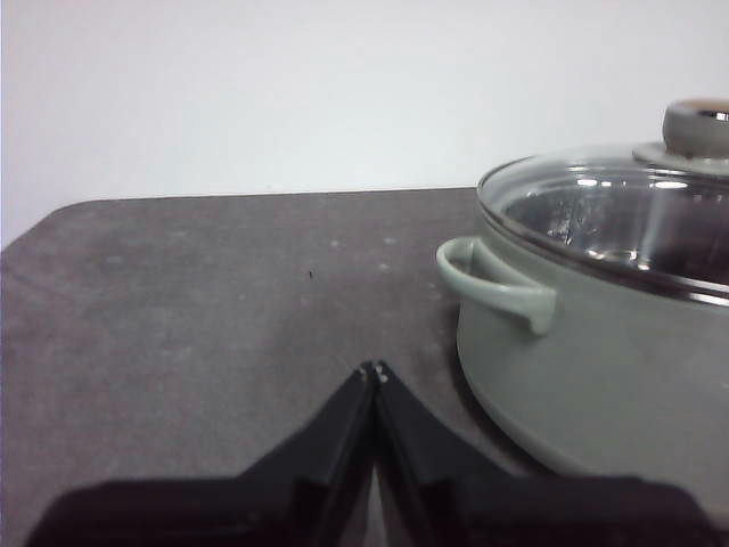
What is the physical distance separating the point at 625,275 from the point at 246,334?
0.301 m

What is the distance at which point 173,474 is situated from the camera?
29.7cm

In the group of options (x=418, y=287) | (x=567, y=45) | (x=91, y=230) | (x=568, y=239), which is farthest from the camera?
(x=567, y=45)

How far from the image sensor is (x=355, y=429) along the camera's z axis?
0.321 feet

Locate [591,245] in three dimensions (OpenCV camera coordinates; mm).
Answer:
(155, -20, 368)

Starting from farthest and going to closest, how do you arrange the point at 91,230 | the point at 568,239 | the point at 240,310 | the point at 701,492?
the point at 91,230 → the point at 240,310 → the point at 568,239 → the point at 701,492

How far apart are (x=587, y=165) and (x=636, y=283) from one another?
0.184 m

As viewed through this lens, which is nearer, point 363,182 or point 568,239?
point 568,239

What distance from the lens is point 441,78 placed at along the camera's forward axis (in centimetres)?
73.1

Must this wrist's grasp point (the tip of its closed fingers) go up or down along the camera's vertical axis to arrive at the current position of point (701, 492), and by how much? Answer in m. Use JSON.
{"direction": "down", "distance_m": 0.070}

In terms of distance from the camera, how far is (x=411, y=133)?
763 mm

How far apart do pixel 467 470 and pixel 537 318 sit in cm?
17.5

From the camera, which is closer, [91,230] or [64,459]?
[64,459]

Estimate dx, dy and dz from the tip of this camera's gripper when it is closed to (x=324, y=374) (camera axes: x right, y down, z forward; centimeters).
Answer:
(-3.6, 4.7, 24.7)

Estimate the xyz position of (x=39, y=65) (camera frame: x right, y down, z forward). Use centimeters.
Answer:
(-43.2, -27.1, 67.1)

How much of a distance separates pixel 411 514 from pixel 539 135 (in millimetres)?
785

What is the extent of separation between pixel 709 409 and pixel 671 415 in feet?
0.047

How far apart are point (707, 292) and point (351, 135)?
0.612 metres

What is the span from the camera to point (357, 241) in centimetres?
60.9

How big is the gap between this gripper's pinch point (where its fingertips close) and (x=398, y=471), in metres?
0.044

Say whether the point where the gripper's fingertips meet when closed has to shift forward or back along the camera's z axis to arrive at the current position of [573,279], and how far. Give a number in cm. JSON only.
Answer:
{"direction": "forward", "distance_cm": 9.9}

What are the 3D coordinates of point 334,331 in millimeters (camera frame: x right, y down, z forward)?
(-32, 48, 433)

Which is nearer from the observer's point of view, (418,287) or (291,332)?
(291,332)

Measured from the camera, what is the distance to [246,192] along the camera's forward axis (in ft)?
2.538

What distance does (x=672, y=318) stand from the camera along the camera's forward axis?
0.684 ft

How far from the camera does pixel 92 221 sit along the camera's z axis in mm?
670

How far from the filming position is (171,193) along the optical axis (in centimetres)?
76.2
